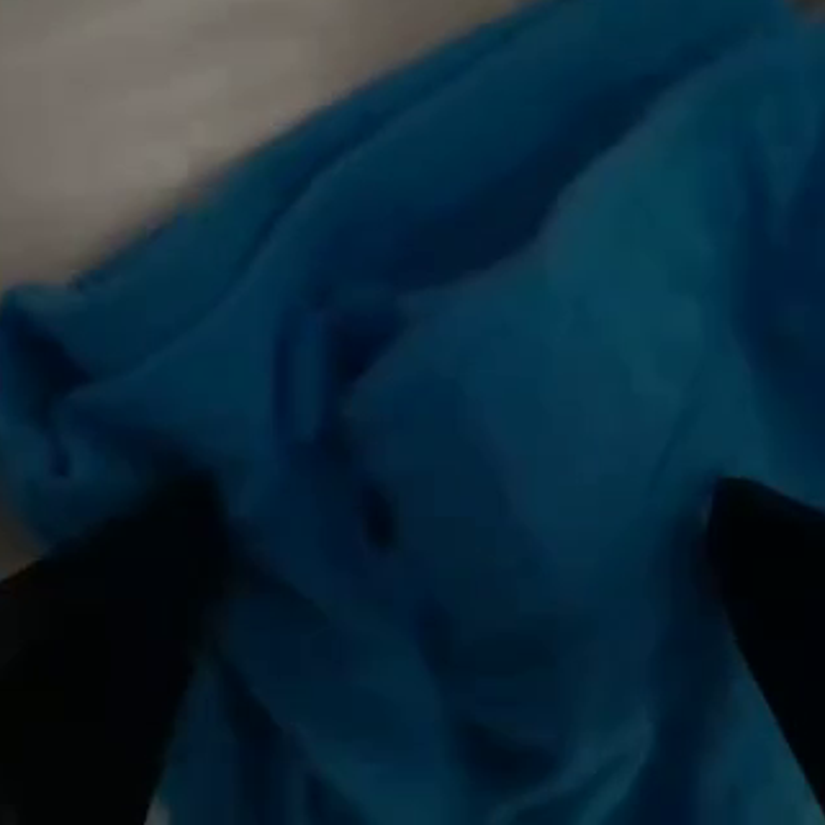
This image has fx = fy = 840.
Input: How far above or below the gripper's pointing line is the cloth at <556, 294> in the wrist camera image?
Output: 0.030 m up
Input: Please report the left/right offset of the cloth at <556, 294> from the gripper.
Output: 0.008 m to the right
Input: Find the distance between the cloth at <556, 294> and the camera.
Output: 0.098 m
